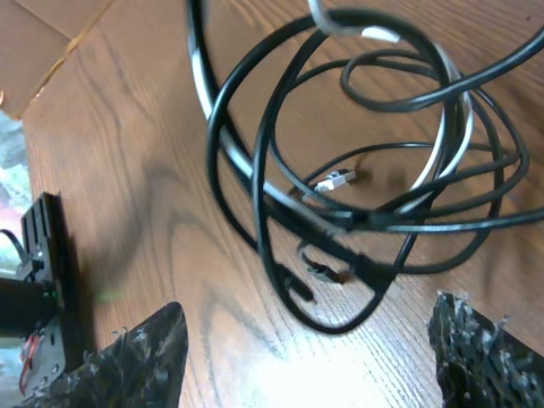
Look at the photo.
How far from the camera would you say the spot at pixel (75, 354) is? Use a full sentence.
In this image, the depth of the spot at pixel (75, 354) is roughly 16 in.
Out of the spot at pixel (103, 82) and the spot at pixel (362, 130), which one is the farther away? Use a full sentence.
Comparing the spot at pixel (103, 82) with the spot at pixel (362, 130), the object at greater depth is the spot at pixel (103, 82).
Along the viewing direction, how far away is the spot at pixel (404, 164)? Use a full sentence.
From the look of it, the spot at pixel (404, 164) is 11 in from the camera.
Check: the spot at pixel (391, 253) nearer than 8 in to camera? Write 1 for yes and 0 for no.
0
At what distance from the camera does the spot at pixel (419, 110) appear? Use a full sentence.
From where the picture was taken, the spot at pixel (419, 110) is about 11 in away.
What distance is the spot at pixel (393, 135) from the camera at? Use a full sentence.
The spot at pixel (393, 135) is at a depth of 12 in.
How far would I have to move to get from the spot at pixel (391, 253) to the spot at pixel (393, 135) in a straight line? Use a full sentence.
distance from the spot at pixel (391, 253) to the spot at pixel (393, 135) is roughly 4 in
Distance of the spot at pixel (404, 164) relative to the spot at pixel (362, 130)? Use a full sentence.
Taking depth into account, the spot at pixel (362, 130) and the spot at pixel (404, 164) are 2 in apart.
